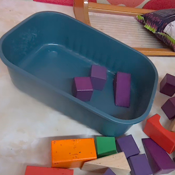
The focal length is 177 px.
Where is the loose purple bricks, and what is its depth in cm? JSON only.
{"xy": [139, 165], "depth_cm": 26.2}
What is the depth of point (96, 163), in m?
0.233
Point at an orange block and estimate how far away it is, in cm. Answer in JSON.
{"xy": [72, 152], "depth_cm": 23.1}
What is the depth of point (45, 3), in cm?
49.5
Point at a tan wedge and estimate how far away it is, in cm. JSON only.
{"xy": [110, 164], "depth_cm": 23.6}
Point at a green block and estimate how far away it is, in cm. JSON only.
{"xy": [106, 145], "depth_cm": 26.6}
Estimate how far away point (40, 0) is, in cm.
48.8
